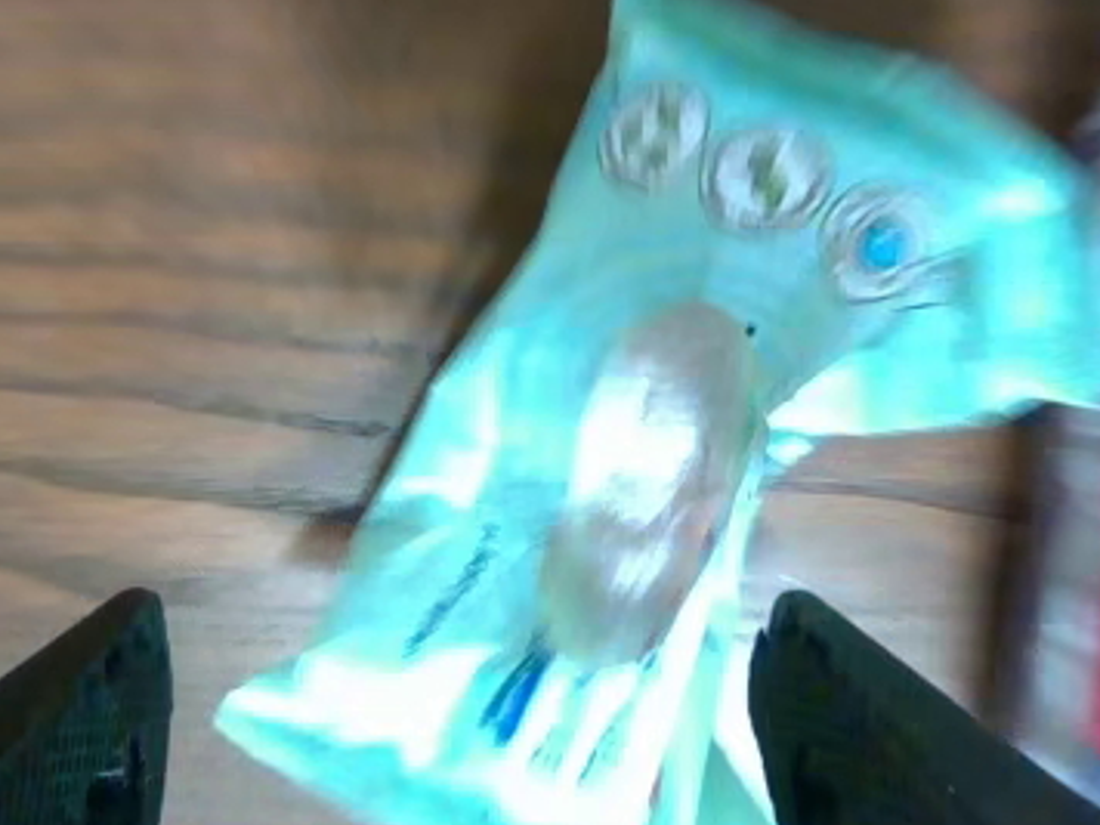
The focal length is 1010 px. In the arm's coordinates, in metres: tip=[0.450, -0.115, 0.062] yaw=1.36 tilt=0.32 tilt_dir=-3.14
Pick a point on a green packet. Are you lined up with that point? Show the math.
Green packet: pixel (811, 270)
Where the gripper would land: (468, 530)
Gap right in the image ≈ 0.039 m
Gap up in the image ≈ 0.033 m
Image right, in the arm's axes = (cos(yaw), sin(yaw)) = (cos(1.36), sin(1.36)) = (0.209, 0.978)
Image up, in the arm's axes = (-sin(yaw), cos(yaw)) = (-0.978, 0.209)
Move = gap right · image right + gap up · image up = 0.039 · (0.209, 0.978) + 0.033 · (-0.978, 0.209) = (-0.024, 0.045) m
Target = tip + move = (0.450, -0.115) + (-0.024, 0.045) = (0.426, -0.070) m
Length of the move = √((-0.024)² + 0.045²) = 0.051 m
Lined up (within 0.02 m)? 0.051 ≥ 0.02, so no
